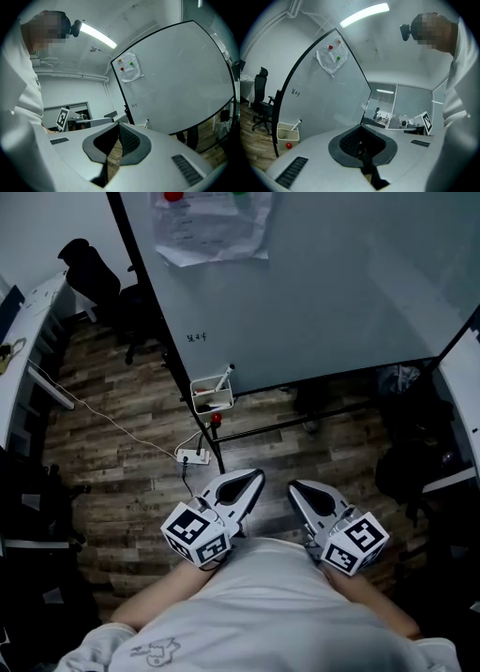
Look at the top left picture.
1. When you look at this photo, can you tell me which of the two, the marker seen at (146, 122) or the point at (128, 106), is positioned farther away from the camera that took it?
the point at (128, 106)
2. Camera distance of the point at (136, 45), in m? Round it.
0.43 m
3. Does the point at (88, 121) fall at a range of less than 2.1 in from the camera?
no
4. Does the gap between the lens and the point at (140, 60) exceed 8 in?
yes
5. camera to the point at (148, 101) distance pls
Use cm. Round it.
42 cm
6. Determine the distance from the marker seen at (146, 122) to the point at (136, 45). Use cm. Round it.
71 cm
